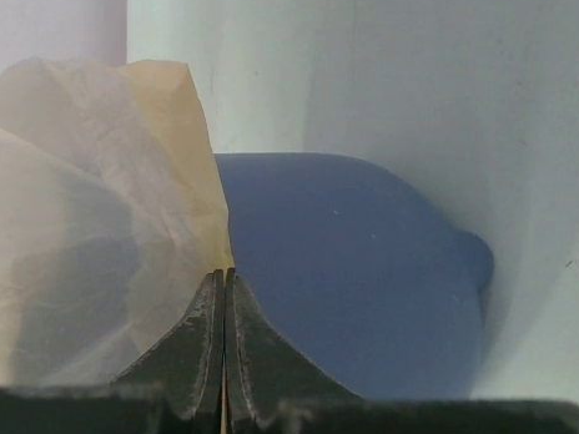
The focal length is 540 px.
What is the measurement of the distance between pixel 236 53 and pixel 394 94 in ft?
0.65

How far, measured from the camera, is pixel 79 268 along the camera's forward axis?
15.8cm

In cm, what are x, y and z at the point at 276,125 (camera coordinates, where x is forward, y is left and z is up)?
(46.6, 1.3, 7.9)

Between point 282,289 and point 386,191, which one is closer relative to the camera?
point 282,289

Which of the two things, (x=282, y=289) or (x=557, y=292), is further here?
(x=557, y=292)

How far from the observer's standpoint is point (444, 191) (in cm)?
33.6

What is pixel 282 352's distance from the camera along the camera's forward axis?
8.9cm

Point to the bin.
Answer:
[346,270]

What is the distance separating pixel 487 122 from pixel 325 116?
0.445 feet

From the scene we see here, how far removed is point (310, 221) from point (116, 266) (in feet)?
0.37

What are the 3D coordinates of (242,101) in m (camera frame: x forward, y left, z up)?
(0.502, 0.045, 0.108)

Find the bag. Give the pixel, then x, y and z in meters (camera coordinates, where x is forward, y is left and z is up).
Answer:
[46, 233], at (0.160, 0.075, -0.005)

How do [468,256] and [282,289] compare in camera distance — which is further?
[468,256]

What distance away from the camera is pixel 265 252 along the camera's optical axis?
0.23 metres

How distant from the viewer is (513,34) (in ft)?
0.95

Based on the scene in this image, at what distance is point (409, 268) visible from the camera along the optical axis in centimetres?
27.4

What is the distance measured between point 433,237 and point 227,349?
8.85 inches

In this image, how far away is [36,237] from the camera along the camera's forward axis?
0.522ft

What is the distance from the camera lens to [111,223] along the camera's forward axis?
16.1cm
